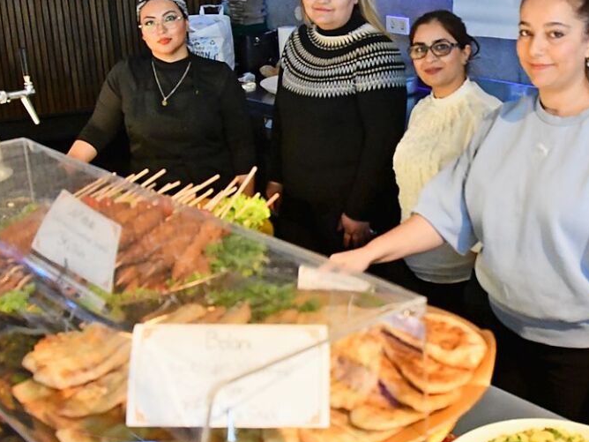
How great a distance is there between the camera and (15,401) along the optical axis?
1.53 meters

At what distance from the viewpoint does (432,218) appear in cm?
252

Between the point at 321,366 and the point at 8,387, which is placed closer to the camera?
the point at 321,366

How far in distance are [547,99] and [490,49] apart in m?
2.18

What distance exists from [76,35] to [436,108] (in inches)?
166

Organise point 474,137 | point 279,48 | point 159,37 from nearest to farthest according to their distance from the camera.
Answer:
point 474,137, point 159,37, point 279,48

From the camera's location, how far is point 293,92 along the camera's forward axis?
12.5ft

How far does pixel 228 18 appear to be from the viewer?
18.6 feet

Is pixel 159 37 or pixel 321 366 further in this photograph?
pixel 159 37

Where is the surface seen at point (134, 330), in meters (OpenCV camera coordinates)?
(-0.24, 0.17, 1.44)

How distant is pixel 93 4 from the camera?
22.3 ft

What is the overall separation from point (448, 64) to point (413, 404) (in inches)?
81.8

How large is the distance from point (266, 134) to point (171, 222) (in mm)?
3113

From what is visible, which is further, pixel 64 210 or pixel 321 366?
pixel 64 210

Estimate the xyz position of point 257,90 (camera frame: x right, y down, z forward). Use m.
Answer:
(-0.20, -0.72, 5.22)

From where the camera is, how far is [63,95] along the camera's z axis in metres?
6.90

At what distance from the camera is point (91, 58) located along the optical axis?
690 centimetres

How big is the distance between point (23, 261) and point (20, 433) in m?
0.37

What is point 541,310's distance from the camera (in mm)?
2470

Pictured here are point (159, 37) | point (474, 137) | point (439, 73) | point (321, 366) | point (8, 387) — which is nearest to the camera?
point (321, 366)

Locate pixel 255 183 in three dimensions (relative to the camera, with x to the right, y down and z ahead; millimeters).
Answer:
(-197, -190, 4707)

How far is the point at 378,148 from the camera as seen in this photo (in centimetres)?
361

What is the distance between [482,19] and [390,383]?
320 centimetres
